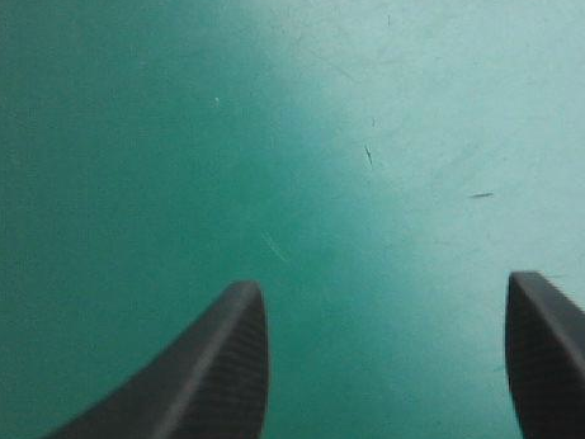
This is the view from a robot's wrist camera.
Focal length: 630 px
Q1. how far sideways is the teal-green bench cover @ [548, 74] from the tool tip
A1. Right 7.0 cm.

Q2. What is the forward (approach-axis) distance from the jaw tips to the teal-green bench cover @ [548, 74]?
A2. 15.1 cm.

